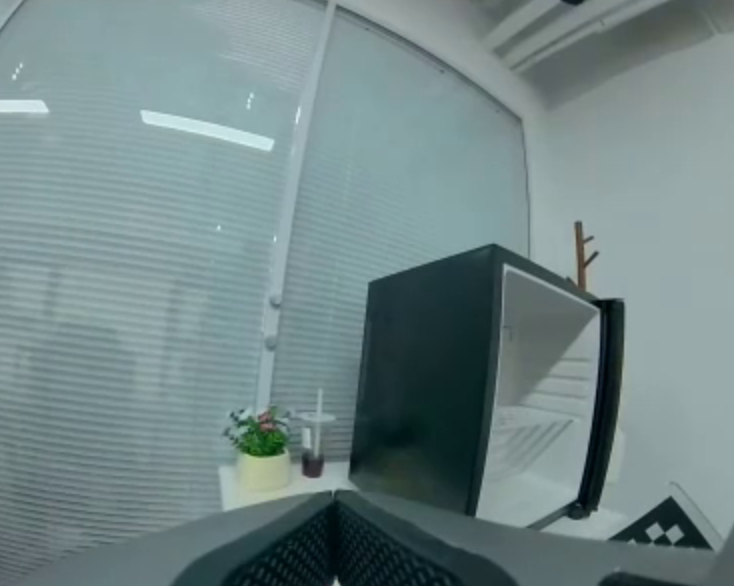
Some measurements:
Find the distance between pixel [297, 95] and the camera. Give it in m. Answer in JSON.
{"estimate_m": 0.854}

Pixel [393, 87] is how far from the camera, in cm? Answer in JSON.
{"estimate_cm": 105.4}

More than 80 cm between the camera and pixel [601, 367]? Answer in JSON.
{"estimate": false}

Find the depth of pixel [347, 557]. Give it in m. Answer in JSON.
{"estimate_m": 0.079}

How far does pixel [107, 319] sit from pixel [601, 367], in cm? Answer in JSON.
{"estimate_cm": 110.7}

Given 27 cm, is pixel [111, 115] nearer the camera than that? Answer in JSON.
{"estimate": false}

